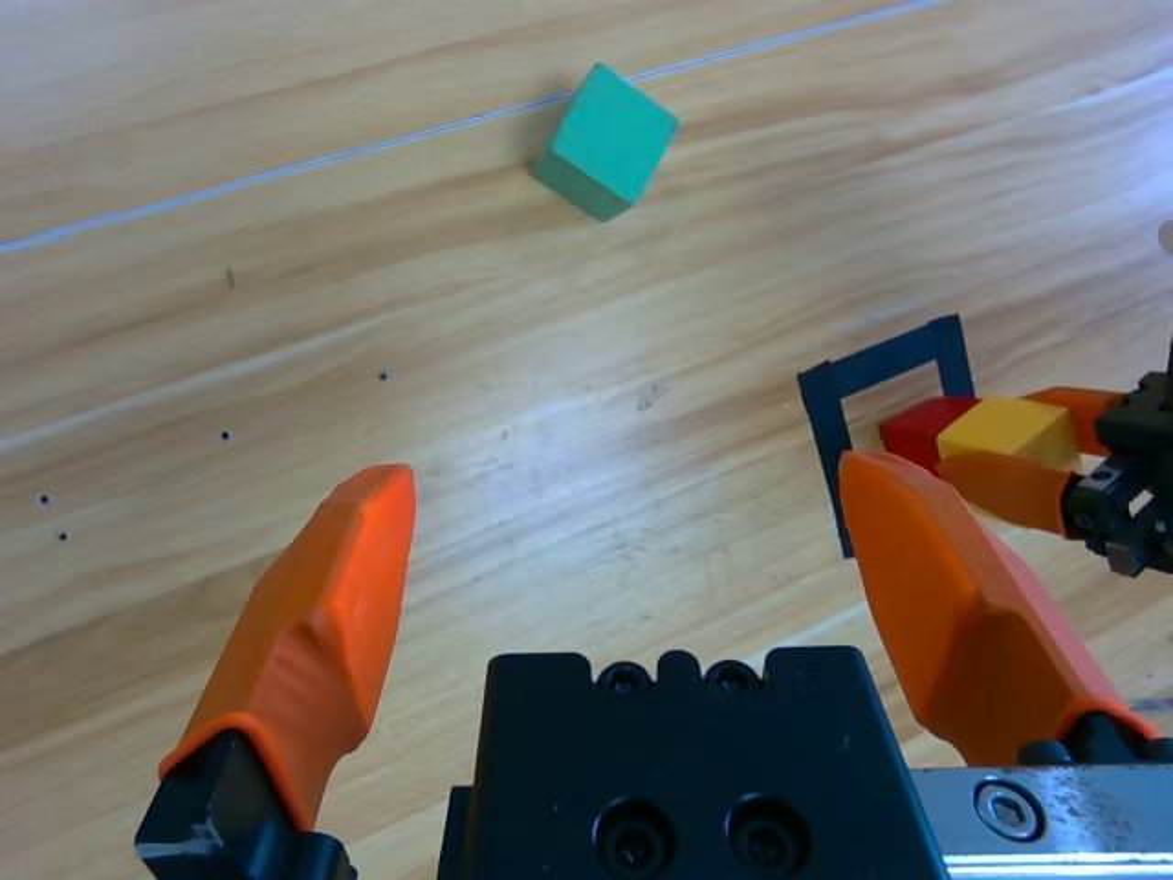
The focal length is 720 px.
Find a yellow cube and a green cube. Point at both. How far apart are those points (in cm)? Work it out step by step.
Yellow cube: pixel (1023, 429), depth ≈ 30.7 cm
Green cube: pixel (600, 160), depth ≈ 28.0 cm
Offset across the image ≈ 21.0 cm
Depth offset = 30.7 - 28.0 = 2.7 cm
Straight-line distance = √(offset across the image² + depth offset²) = √(21.0² + 2.7²) = 21.2 cm
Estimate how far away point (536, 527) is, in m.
0.333
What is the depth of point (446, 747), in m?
0.333
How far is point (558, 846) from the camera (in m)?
0.061
